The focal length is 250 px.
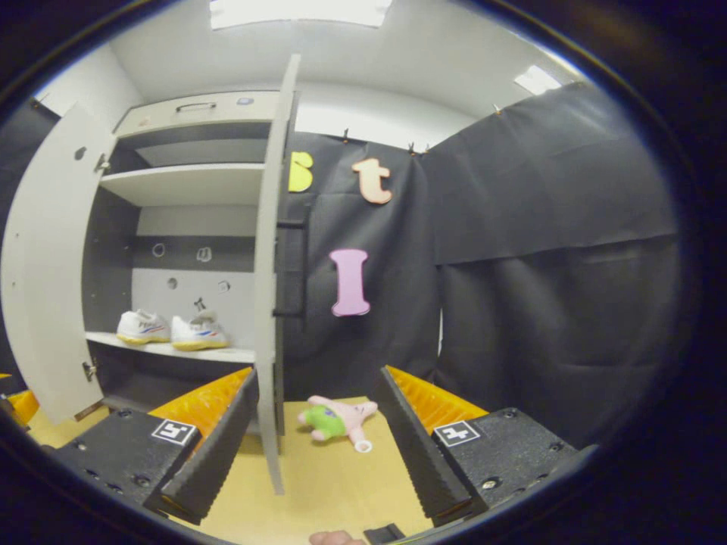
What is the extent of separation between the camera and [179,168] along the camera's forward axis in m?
0.391

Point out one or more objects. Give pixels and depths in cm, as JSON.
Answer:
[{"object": "shoes", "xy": [143, 326], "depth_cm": 32.4}]

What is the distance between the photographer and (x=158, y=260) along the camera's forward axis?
556 millimetres

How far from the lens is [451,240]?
104.3cm

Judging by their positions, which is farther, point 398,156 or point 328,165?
point 398,156

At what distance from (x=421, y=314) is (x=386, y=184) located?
73.8 centimetres

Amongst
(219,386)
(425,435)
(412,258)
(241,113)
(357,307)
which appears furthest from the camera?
(412,258)

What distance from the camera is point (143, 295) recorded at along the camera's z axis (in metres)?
0.526

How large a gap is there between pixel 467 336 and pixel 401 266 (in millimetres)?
462

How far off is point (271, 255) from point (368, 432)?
0.716 metres

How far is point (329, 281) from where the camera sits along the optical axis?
98.5 cm

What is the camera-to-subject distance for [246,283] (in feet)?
2.160

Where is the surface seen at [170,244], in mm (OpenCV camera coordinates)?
(-595, -109, 577)

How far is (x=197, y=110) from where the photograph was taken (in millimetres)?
385

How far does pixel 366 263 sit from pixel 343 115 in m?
1.071

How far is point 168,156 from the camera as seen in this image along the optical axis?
49.6cm

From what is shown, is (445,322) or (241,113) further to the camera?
(445,322)

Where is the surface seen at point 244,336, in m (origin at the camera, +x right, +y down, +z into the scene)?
(-0.350, 0.221, 0.641)
